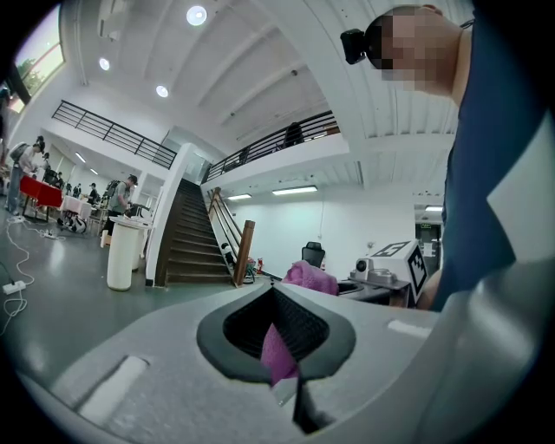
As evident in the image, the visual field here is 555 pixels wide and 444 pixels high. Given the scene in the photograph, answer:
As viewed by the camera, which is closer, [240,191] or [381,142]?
[381,142]

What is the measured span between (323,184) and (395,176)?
5.277 feet

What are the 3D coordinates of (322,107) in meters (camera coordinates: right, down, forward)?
(1.751, -4.207, 3.880)

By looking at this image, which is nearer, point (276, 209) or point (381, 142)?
point (381, 142)

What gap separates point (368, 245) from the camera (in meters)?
2.19

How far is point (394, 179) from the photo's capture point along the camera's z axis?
2130 mm

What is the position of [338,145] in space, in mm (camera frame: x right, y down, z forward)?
(973, -1152, 1747)

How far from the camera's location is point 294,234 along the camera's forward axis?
3315 mm

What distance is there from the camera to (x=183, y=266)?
1.85 metres

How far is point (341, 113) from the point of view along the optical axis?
1.20 m

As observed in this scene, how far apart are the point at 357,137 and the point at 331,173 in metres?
1.25

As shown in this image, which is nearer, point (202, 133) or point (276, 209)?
point (276, 209)

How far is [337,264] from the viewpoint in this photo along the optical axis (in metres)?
2.50

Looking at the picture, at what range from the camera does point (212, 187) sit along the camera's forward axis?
425.3 cm

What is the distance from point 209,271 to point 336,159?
2.94 m

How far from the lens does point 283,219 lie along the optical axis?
11.993 ft

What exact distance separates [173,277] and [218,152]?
6.24 metres

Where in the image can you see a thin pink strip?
(278, 351)
